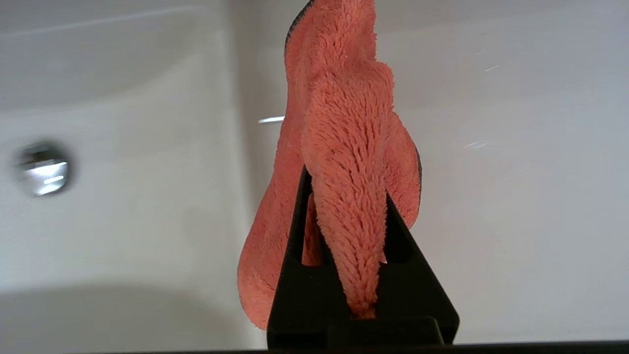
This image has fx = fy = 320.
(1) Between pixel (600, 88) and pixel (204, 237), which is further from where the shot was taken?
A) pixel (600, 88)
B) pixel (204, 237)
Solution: B
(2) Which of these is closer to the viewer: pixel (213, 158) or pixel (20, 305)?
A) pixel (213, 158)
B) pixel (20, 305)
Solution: A
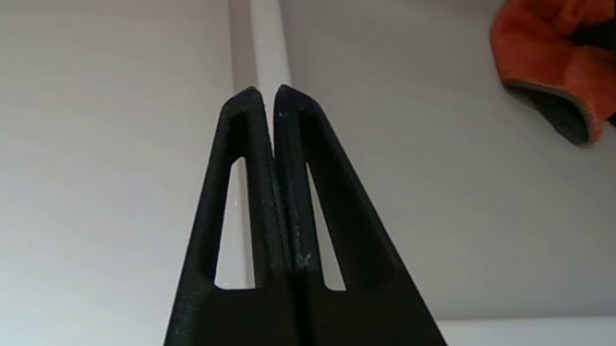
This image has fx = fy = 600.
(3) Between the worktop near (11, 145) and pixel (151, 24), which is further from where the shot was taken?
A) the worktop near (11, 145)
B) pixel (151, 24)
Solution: B
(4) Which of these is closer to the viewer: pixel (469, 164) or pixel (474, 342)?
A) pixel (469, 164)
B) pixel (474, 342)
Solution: B
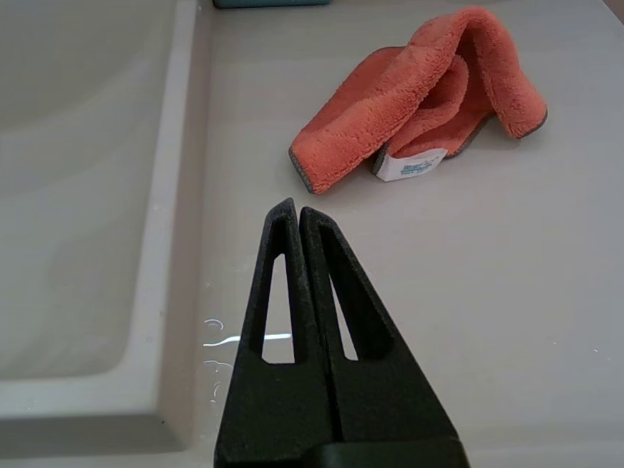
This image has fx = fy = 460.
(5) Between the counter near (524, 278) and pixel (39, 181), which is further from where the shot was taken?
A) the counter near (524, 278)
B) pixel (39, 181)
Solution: B
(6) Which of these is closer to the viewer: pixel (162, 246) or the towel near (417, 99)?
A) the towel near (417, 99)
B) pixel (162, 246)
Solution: B
